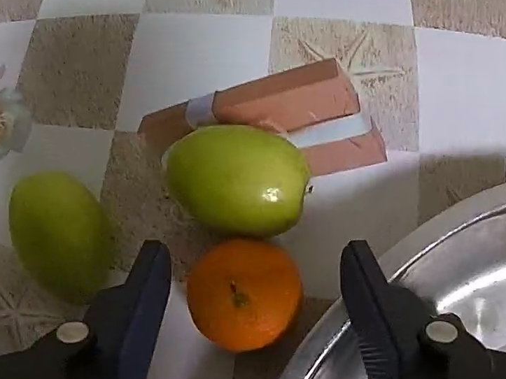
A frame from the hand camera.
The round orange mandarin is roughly 4 cm across.
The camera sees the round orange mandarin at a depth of 13 cm.
